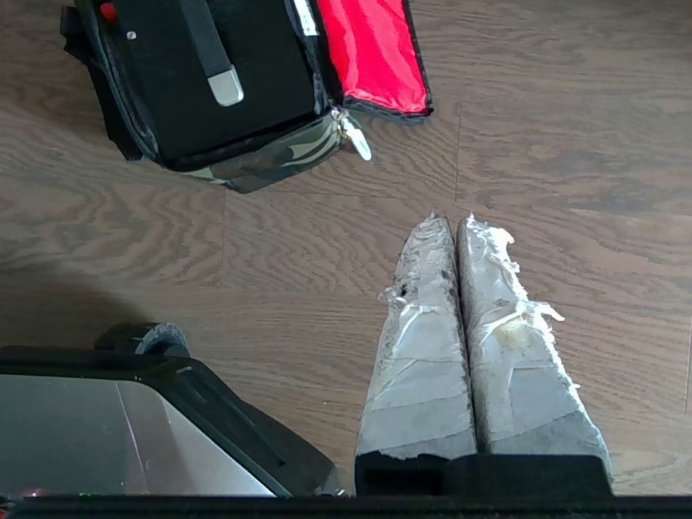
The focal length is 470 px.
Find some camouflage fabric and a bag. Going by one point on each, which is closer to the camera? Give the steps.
Camouflage fabric: pixel (258, 168), depth ≈ 50.8 cm
Bag: pixel (236, 80), depth ≈ 45.4 cm
Compare the depths: 45.4 < 50.8
Closer to the camera: bag
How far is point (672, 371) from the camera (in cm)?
59.4
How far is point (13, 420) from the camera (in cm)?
36.2
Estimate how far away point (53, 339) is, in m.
0.617
